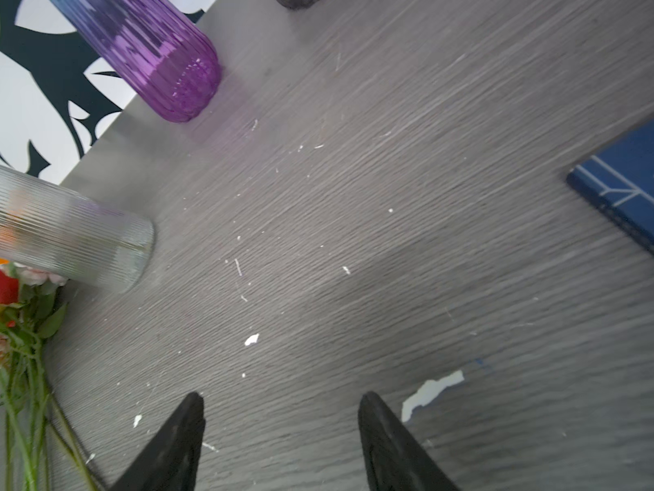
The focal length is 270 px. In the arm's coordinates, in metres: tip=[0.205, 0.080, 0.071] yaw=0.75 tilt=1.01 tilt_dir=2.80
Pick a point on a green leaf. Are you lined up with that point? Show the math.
Green leaf: pixel (51, 324)
Going straight down, the gripper lands at: (354, 391)
Error right in the image ~ -0.404 m
Error up in the image ~ 0.061 m
Image right, in the arm's axes = (cos(yaw), sin(yaw)) = (cos(0.75), sin(0.75)) = (0.732, 0.682)
Image up, in the arm's axes = (-sin(yaw), cos(yaw)) = (-0.682, 0.732)
Move = error right * image right + error up * image up = -0.404 * (0.732, 0.682) + 0.061 * (-0.682, 0.732) = (-0.337, -0.231) m
Goal = tip + move = (0.205, 0.080) + (-0.337, -0.231) = (-0.132, -0.151) m
Distance to move = sqrt((-0.337)**2 + (-0.231)**2) = 0.409 m
Lined up (within 0.02 m)? 0.409 >= 0.02, so no
